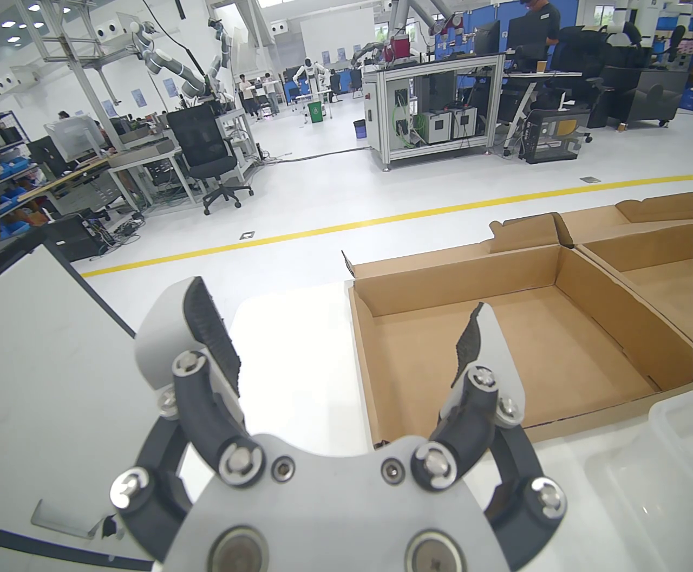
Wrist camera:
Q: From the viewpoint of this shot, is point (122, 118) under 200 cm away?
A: No.
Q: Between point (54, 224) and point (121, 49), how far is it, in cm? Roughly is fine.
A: 253 cm.
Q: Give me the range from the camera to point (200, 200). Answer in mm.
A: 3279 mm.
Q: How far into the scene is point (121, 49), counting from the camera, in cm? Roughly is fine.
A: 300 cm.
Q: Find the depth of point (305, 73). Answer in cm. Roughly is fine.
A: 570 cm.
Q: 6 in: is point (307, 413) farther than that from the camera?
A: Yes.
